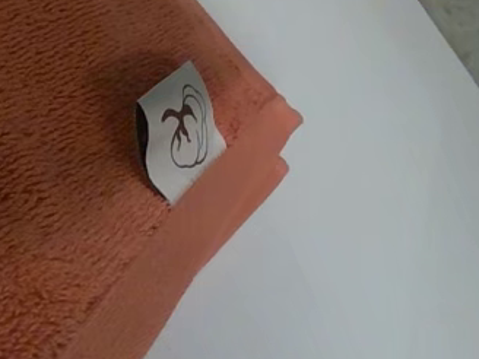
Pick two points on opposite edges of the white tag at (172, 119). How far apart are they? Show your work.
True size ≈ 3.2 cm
Opposite edges: (160, 82), (193, 181)
Size in pixels = √((193 − 160)² + (181 − 82)²) = 104 px
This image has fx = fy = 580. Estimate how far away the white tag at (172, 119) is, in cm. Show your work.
Depth = focal length × true size ÷ size in pixels = 580 × 3.2 ÷ 104 = 17.8 cm
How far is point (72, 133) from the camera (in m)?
0.156
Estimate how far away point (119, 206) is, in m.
0.154
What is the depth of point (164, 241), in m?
0.161
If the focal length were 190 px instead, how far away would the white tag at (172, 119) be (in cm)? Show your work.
Depth = focal length × true size ÷ size in pixels = 190 × 3.2 ÷ 104 = 5.8 cm
